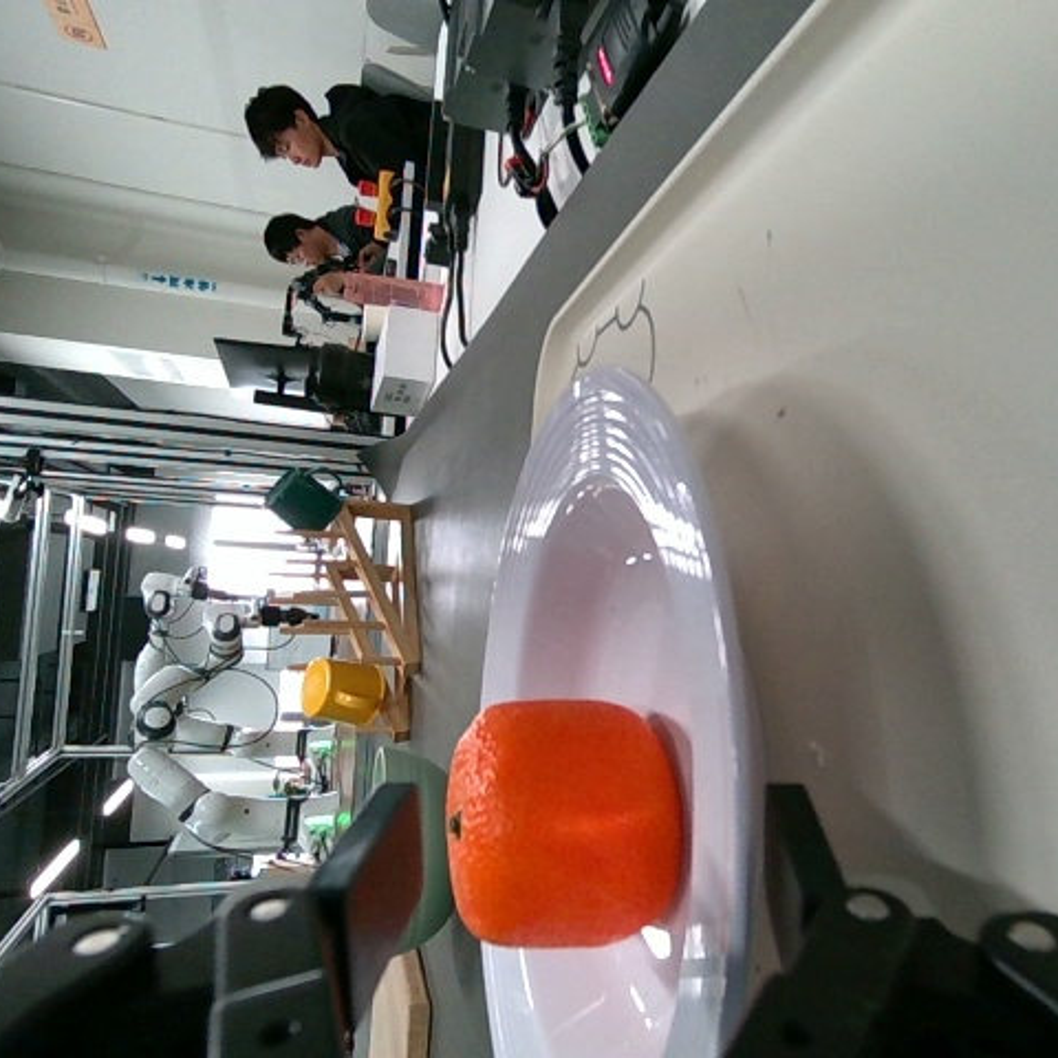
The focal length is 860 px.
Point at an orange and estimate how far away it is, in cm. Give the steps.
Location: (565, 816)
Edge pixels: (559, 702), (570, 946)
Size in pixels = sqrt((570 - 559)**2 + (946 - 702)**2) = 244 px
Actual size ~ 6.1 cm
Distance from the camera = focal length * actual size / size in pixels = 860 * 6.1 / 244 = 21.5 cm
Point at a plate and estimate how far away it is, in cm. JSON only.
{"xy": [613, 607], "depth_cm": 27.8}
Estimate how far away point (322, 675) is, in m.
0.935
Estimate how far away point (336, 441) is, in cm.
143.4
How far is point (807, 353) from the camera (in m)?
0.188
